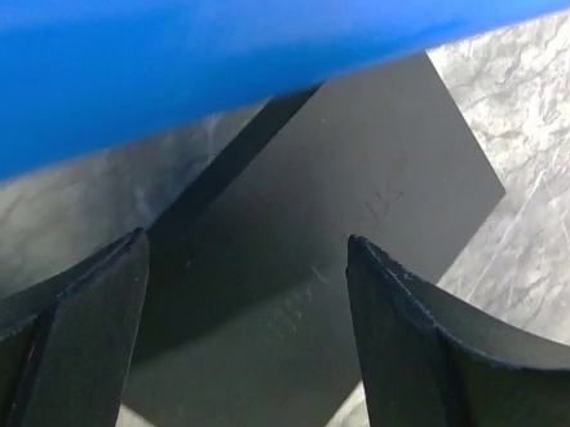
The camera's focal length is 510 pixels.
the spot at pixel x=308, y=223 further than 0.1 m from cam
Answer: Yep.
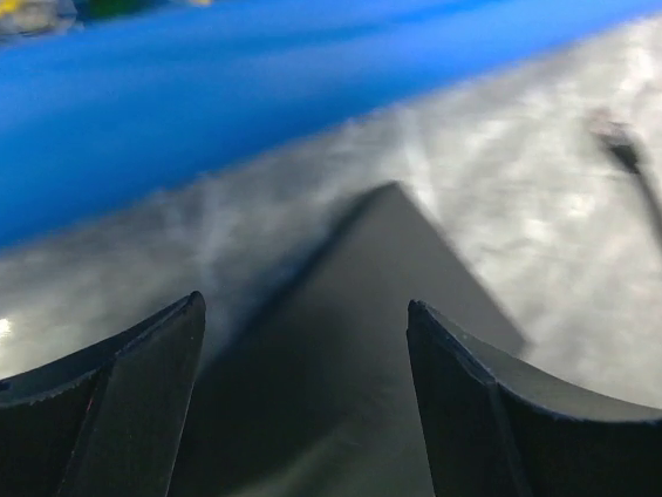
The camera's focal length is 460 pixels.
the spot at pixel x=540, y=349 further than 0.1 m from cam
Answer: Yep.
